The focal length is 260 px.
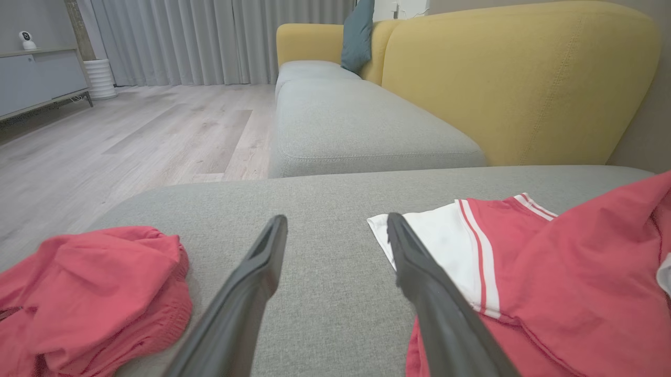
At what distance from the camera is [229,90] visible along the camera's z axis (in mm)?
3001

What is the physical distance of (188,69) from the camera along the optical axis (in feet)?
10.519

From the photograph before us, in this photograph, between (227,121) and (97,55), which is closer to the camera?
(227,121)

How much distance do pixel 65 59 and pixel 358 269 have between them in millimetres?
3093

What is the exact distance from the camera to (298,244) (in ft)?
0.895

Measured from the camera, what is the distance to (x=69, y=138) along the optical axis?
1579 millimetres

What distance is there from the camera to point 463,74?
79.8cm

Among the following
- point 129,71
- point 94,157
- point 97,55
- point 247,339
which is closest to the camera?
point 247,339

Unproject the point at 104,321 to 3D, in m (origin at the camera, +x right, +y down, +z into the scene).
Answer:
(-0.147, 0.078, 0.155)

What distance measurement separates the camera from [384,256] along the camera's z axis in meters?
0.258

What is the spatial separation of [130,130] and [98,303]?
208.1 centimetres

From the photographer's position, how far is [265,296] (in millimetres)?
79

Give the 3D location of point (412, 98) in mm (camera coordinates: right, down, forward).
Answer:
(346, -456, 1146)

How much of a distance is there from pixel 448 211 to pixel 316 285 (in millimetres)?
191

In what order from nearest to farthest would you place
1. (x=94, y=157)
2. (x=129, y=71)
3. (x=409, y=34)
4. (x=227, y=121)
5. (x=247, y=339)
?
(x=247, y=339)
(x=409, y=34)
(x=94, y=157)
(x=227, y=121)
(x=129, y=71)

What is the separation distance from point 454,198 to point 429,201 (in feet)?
0.121

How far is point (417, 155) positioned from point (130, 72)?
4.031 metres

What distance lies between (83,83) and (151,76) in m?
1.131

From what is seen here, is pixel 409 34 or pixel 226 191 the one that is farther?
pixel 409 34

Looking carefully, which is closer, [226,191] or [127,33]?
[226,191]

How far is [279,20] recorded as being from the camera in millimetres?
3111

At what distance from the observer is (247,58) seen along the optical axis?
128.82 inches

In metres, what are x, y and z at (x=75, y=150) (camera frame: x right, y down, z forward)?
(-1.521, -0.292, 1.429)
